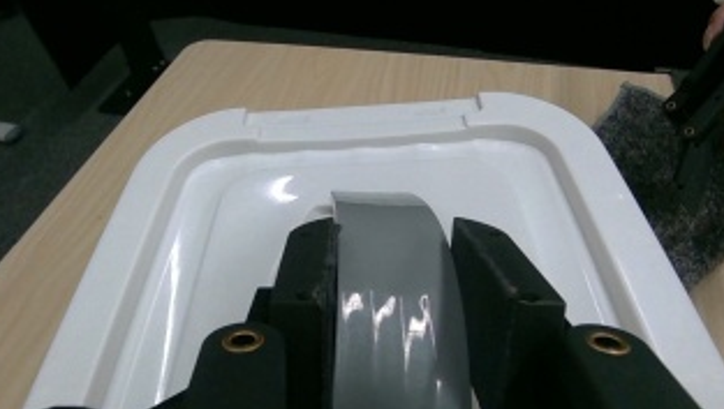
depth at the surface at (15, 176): 145.9 centimetres
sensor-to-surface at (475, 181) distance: 16.8 centimetres
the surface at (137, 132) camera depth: 47.4 centimetres
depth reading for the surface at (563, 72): 49.7 centimetres
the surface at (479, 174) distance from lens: 17.0 centimetres
